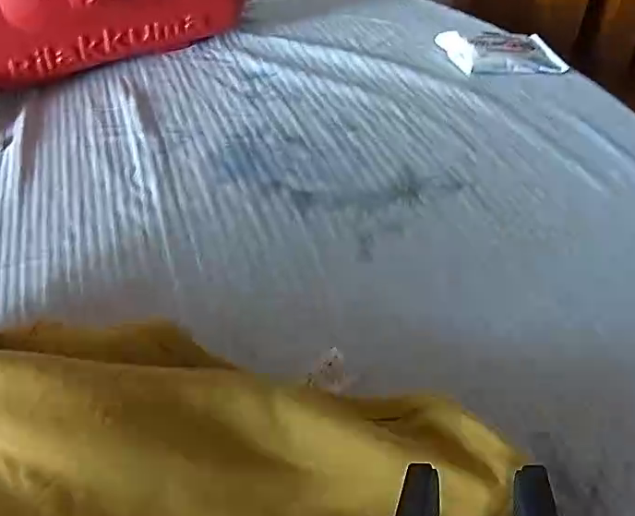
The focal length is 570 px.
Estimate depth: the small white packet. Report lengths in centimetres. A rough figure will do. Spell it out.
fifty-two centimetres
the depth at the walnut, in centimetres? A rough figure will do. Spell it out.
not in view
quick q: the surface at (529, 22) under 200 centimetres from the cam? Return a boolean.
true
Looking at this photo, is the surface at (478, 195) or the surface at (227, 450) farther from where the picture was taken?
the surface at (478, 195)
